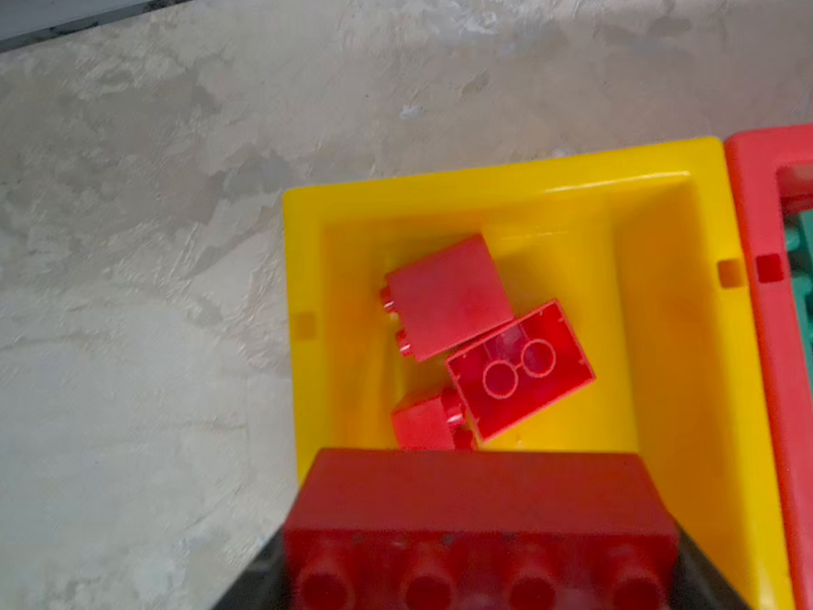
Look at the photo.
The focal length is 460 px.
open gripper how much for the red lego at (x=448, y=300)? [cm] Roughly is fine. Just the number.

4

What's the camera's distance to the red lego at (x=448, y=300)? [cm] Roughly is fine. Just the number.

17

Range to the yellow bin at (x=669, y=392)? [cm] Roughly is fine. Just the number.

16

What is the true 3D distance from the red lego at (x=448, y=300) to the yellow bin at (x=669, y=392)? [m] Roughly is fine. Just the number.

0.08

